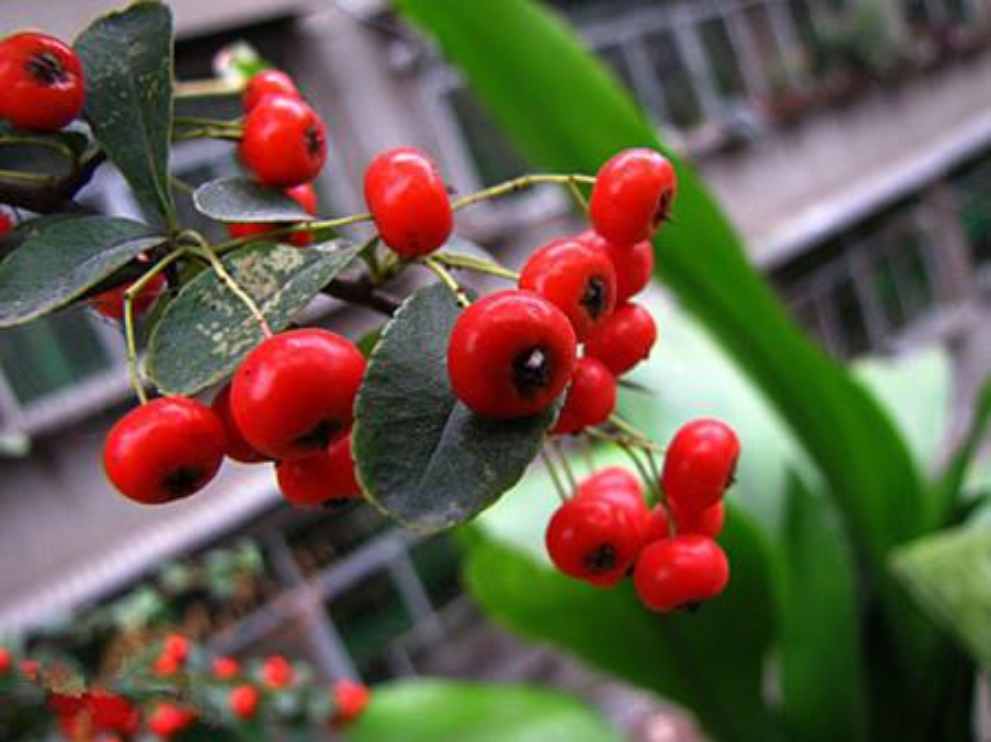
How wide do my fingers need to spread to hold the cluster of red berries near (655,531)? Answer in a sentence. Answer: The real width of the cluster of red berries near (655,531) is roughly 10 millimeters.
How far from the bright red fruit near (296,393) is the cluster of red berries near (655,531)? Answer in a sentence. Answer: Going straight from the cluster of red berries near (655,531) to the bright red fruit near (296,393) covers 34 millimeters.
Judging by the image, how wide do you think the green leaf near (432,426) is? Answer in a sentence. Answer: The width across the green leaf near (432,426) works out to 10 millimeters.
